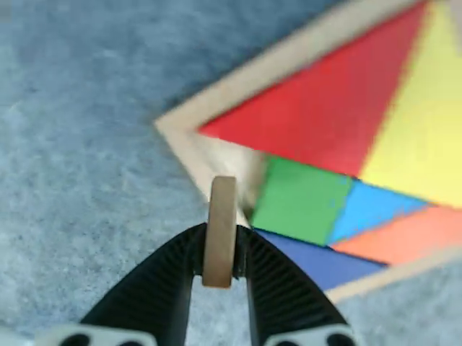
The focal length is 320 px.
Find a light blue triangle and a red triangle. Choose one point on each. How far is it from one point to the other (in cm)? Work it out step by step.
Light blue triangle: pixel (371, 205), depth ≈ 14.0 cm
Red triangle: pixel (318, 119), depth ≈ 12.5 cm
Offset across the image ≈ 4.4 cm
Depth offset = 14.0 − 12.5 = 1.5 cm
Total distance = √(offset across the image² + depth offset²) = √(4.4² + 1.5²) = 4.6 cm
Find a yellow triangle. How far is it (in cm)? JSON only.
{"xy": [414, 158], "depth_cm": 13.1}
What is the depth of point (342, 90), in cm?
12.0
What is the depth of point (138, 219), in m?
0.16
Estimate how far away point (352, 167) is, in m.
0.13
